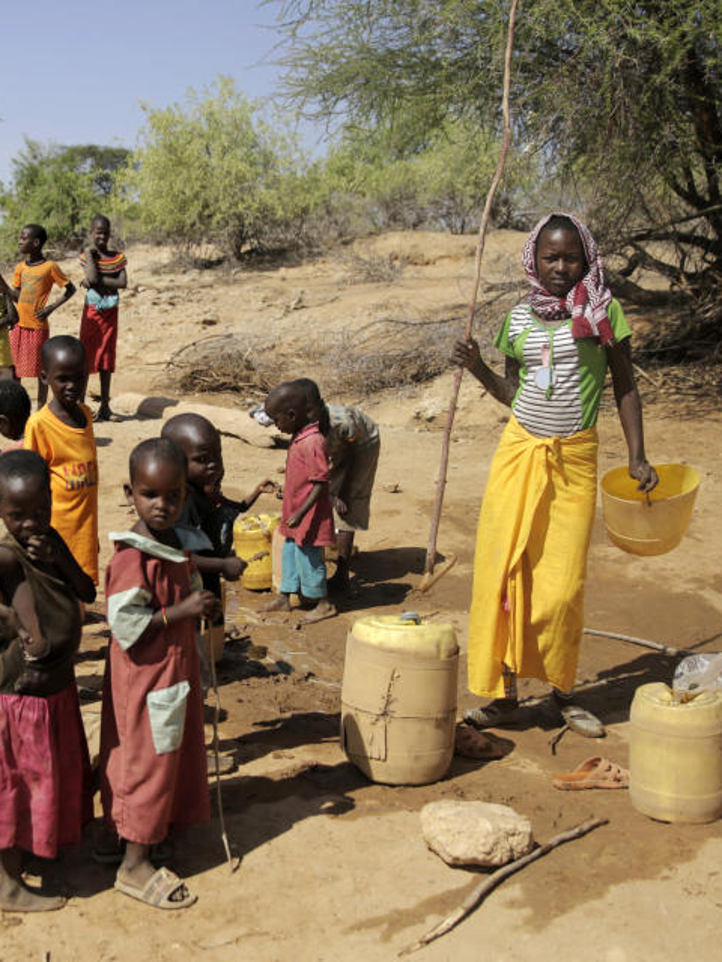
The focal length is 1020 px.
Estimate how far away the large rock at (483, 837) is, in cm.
296.5
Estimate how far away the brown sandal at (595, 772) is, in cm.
348.0
